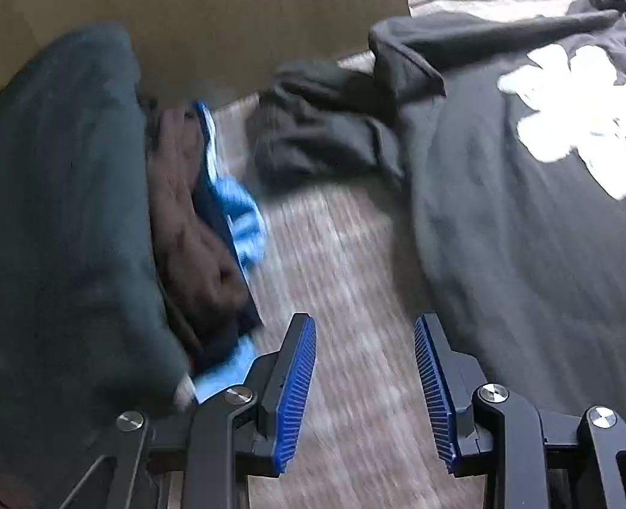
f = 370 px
distance from camera to the point at (310, 184)? [centimetres]
=> About 29.8 cm from the camera.
Using depth, how far is the point at (353, 309) from the point at (595, 173)? [centimetres]
=> Straight line: 21.7 cm.
Work out how far the point at (385, 48) is from the camera's viewpoint. [centimetres]
=> I'd estimate 27.1 cm.
Compare the point at (264, 301) with the point at (169, 260): which one is closer to the camera?
=> Going with the point at (169, 260).
Depth estimate for the point at (285, 209), please. [centimetres]
=> It's 29.5 cm away.
what is distance of the point at (595, 173) to the camera
[centimetres]
=> The point at (595, 173) sits about 22.3 cm away.
please estimate depth for the point at (353, 309)
[centimetres]
=> That's 24.8 cm.
